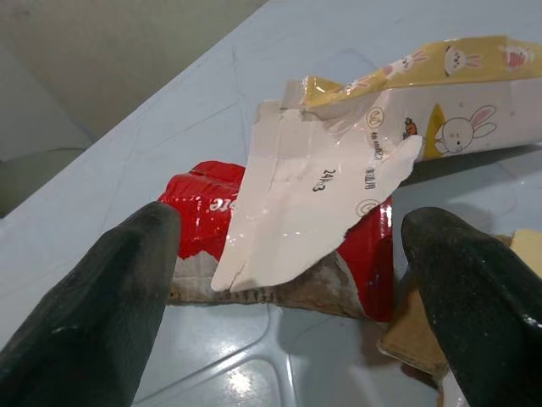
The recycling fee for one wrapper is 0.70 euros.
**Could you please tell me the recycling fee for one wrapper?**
The recycling fee for one wrapper is 0.70 euros.

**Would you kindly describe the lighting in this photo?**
Rather dim and soft, please note.

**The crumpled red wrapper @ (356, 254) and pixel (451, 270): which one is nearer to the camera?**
Pixel (451, 270).

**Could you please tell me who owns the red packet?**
I'm sorry, but I can't tell who owns it from the photo.

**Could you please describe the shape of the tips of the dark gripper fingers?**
Rounded, blunt tips.

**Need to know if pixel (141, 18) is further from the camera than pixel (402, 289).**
Yes.

